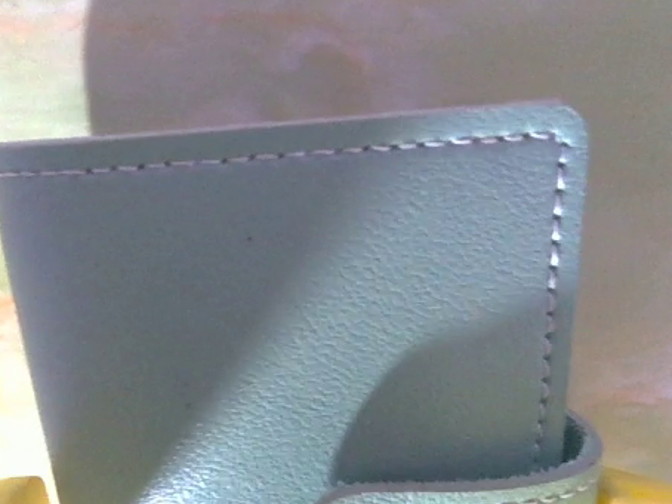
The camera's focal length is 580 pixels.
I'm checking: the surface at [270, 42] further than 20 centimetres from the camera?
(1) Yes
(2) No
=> (2)
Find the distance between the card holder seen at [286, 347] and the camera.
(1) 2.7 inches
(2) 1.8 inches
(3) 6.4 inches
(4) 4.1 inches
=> (1)
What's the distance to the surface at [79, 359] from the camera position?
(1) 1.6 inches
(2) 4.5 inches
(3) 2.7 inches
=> (3)
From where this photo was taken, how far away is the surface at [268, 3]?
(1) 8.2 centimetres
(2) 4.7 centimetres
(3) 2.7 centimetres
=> (1)
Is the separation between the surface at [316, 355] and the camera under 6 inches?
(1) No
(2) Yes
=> (2)
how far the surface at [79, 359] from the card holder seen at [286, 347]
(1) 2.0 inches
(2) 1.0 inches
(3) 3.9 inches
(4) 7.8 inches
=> (2)
